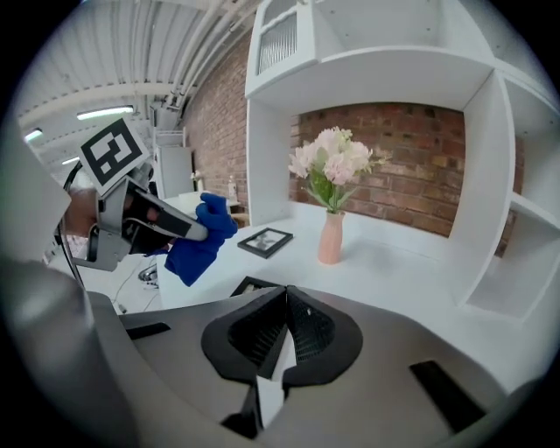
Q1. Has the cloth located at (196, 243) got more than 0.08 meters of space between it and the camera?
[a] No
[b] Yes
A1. b

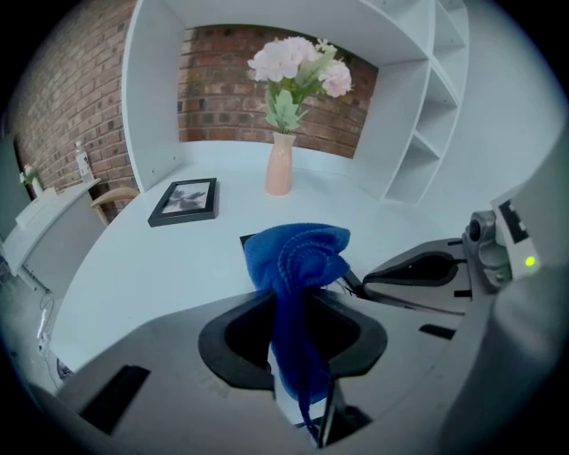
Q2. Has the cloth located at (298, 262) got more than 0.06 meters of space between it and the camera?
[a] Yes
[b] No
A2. a

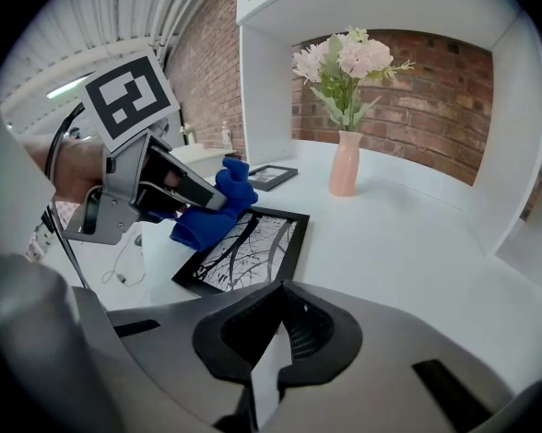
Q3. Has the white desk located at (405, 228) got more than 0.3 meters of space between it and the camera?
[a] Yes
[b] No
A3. b

